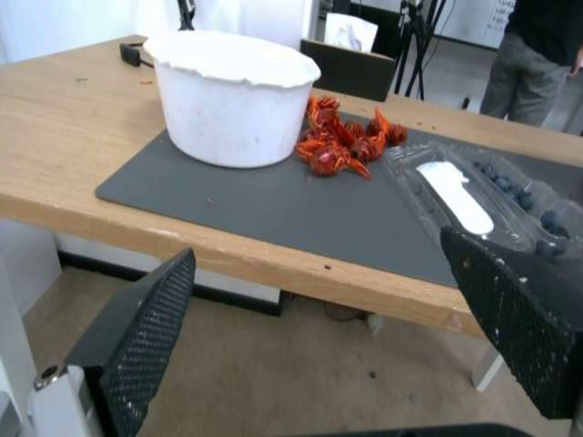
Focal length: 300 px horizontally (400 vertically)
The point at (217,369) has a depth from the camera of 104.1 cm.
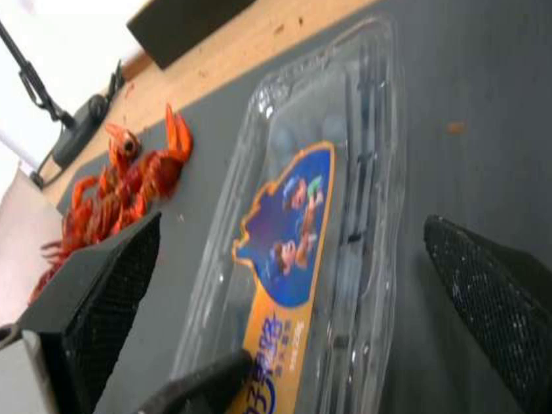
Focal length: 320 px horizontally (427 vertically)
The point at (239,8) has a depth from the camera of 45.5 cm.
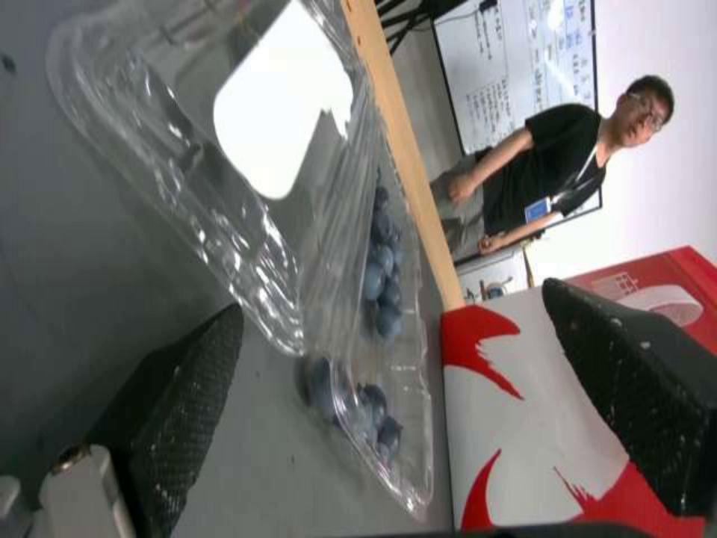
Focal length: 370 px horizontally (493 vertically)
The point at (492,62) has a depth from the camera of 239.8 cm.
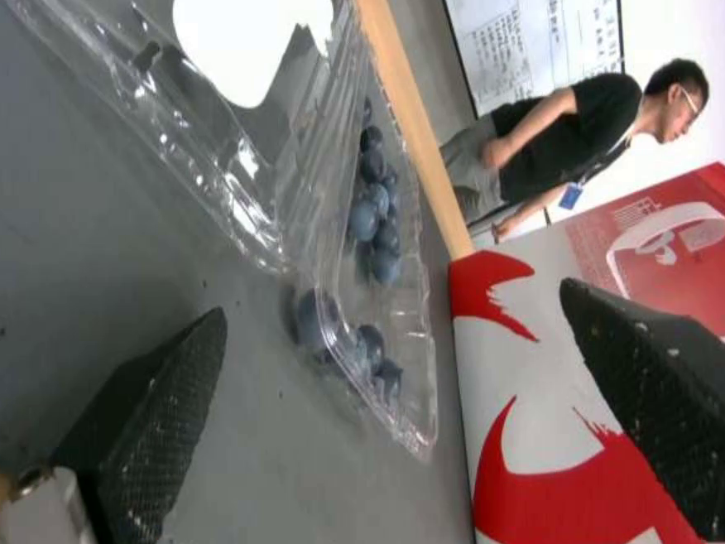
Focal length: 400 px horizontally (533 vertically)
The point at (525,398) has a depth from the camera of 35.8 cm.
